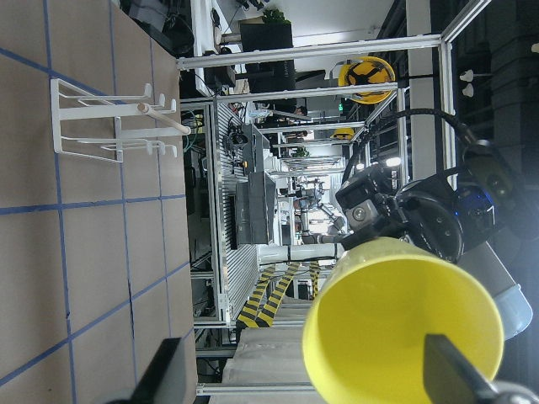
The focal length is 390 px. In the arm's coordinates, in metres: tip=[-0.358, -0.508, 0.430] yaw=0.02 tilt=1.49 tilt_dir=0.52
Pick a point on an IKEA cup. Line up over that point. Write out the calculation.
IKEA cup: at (404, 329)
Spot straight below the gripper: (302, 343)
Error right in the image ≈ 0.058 m
Error up in the image ≈ 0.008 m
Image right, in the arm's axes = (cos(yaw), sin(yaw)) = (cos(0.02), sin(0.02)) = (1.000, 0.020)
Image up, in the arm's axes = (-sin(yaw), cos(yaw)) = (-0.020, 1.000)
Move = error right * image right + error up * image up = 0.058 * (1.000, 0.020) + 0.008 * (-0.020, 1.000) = (0.058, 0.009) m
Target = tip + move = (-0.358, -0.508) + (0.058, 0.009) = (-0.300, -0.499) m
Distance to move = sqrt(0.058^2 + 0.009^2) = 0.059 m
Lined up to begin with (within 0.02 m)? 0.059 >= 0.02, so no
